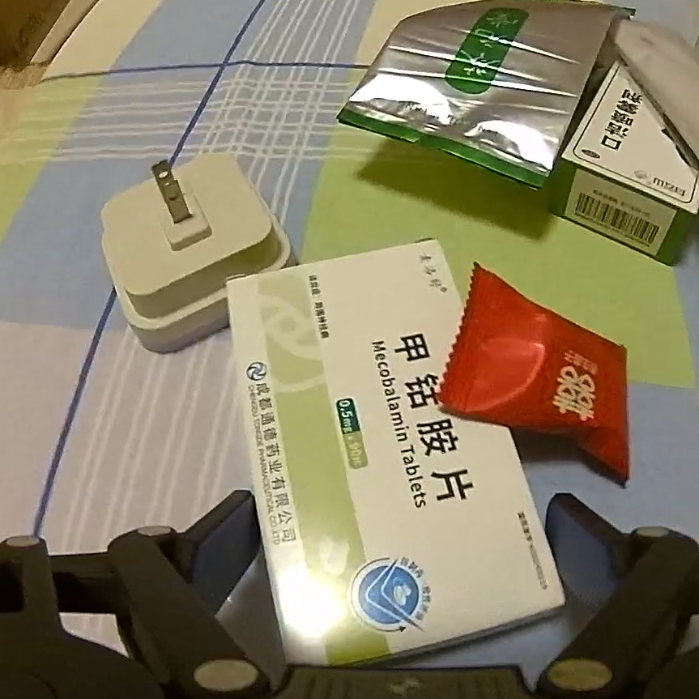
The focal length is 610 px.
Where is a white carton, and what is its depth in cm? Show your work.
Pixel: (399, 520)
Opposite edges: (253, 480), (501, 427)
Span in the image = √((501 − 253)² + (480 − 427)²) = 254 px
True span ≈ 6.8 cm
Depth = focal length × true span / span in the image = 610 × 6.8 / 254 = 16.3 cm
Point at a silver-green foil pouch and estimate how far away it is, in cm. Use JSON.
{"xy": [485, 82], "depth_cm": 21.7}
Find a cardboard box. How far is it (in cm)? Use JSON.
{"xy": [624, 176], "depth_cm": 20.8}
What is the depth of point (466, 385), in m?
0.16
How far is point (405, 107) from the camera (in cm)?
21.6
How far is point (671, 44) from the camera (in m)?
0.25
